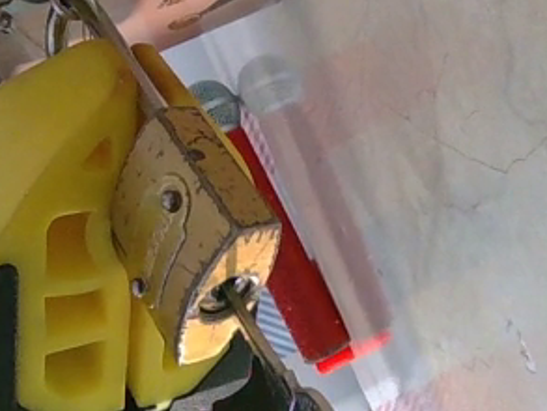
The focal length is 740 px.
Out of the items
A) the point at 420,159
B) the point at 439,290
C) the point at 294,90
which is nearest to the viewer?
the point at 420,159

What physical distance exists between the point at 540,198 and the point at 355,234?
20.0cm

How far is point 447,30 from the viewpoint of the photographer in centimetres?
12.7

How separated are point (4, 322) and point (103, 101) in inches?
1.44

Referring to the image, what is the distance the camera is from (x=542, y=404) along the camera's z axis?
0.551 feet

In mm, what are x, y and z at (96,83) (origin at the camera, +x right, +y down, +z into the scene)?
(-27, -19, 112)

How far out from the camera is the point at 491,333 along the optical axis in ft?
0.597

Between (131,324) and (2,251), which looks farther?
(131,324)

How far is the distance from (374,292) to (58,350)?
232 millimetres

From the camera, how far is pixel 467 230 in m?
0.166

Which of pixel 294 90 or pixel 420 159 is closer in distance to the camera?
pixel 420 159

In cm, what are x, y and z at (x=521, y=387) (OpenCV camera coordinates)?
(6.1, 4.5, 17.7)

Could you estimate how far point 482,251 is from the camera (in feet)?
0.530

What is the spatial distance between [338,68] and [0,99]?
11.9cm

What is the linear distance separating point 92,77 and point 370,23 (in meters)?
0.077

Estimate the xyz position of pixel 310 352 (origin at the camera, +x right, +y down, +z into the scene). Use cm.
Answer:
(2.9, 11.1, 55.8)

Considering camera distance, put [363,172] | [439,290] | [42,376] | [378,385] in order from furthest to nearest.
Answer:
[378,385]
[363,172]
[439,290]
[42,376]

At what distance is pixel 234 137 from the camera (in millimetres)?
562

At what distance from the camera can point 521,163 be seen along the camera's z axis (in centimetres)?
12.1

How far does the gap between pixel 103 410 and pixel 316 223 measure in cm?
31.5

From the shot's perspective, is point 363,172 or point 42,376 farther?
point 363,172

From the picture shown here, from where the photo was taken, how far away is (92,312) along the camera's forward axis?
0.123 m

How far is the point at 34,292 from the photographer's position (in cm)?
11.4
